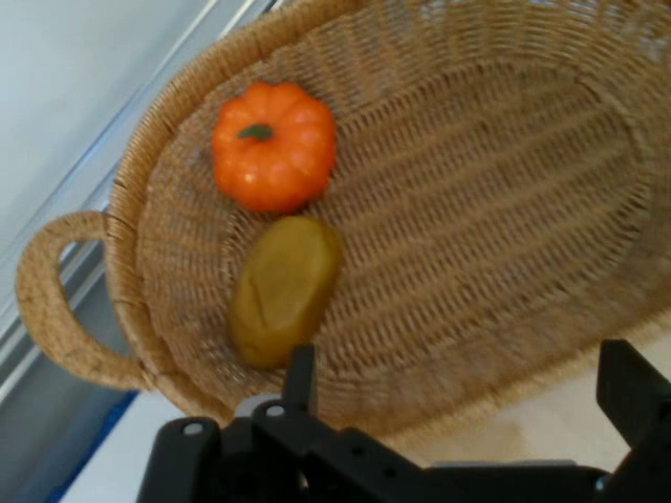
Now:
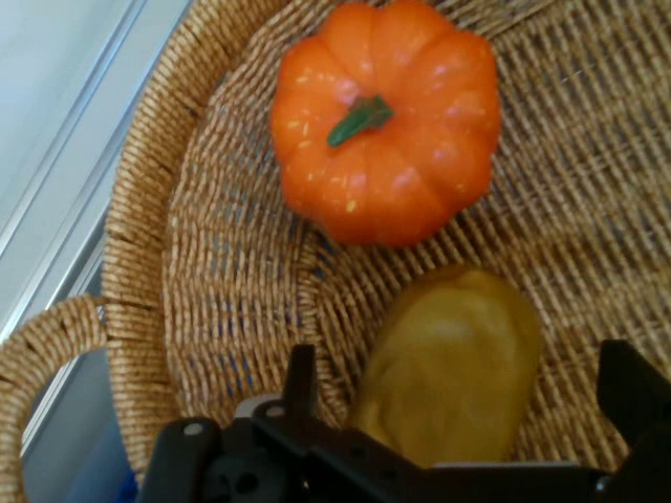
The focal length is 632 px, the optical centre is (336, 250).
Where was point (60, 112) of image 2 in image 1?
[81, 150]
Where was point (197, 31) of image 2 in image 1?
[177, 86]
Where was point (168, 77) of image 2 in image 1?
[158, 106]
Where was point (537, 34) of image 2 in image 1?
[364, 115]
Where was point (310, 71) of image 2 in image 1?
[234, 111]
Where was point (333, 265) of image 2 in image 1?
[243, 233]
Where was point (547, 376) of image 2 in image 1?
[354, 291]
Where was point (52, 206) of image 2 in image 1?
[66, 206]
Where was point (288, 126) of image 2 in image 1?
[220, 137]
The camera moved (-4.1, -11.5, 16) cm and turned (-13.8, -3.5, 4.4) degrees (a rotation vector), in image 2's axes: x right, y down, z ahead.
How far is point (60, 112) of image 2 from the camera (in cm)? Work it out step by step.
Match in image 1: (81, 150)
Lens distortion: small
Corrected for the turn = (81, 150) rotated by (13.8, 3.5, -4.4) degrees = (97, 9)
Shift in y = 9 - 112 = -103 px
Pixels from centre = 9 - 250 = -241 px
Depth = (focal length * move down - pixels from centre * move ahead) / shift = (632 * (-11.5) - (-241) * 16) / (-103) = (-7268 - (-3856)) / (-103) = -3412 / (-103) = 33.1 cm
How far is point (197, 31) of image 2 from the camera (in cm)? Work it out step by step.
Match in image 1: (177, 86)
Lens distortion: small
Corrected for the turn = (177, 86) rotated by (13.8, 3.5, -4.4) degrees = (185, -74)
Shift in y = -74 - 31 = -105 px
Pixels from centre = -74 - 250 = -324 px
Depth = (focal length * move down - pixels from centre * move ahead) / shift = (632 * (-11.5) - (-324) * 16) / (-105) = (-7268 - (-5184)) / (-105) = -2084 / (-105) = 19.8 cm
